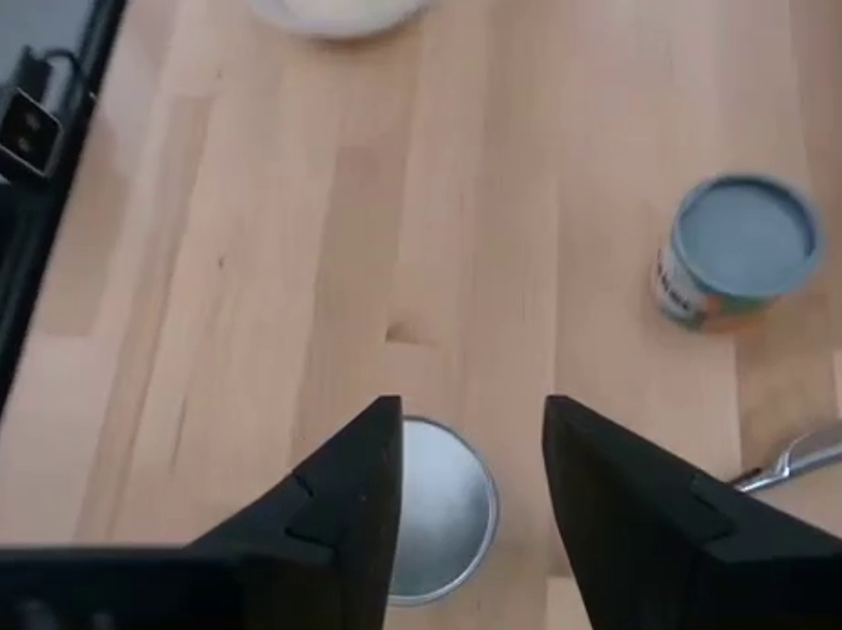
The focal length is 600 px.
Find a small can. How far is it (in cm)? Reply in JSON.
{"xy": [738, 258], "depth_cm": 27.6}
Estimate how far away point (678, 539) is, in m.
0.062
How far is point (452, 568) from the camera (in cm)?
21.0
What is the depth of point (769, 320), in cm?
31.5
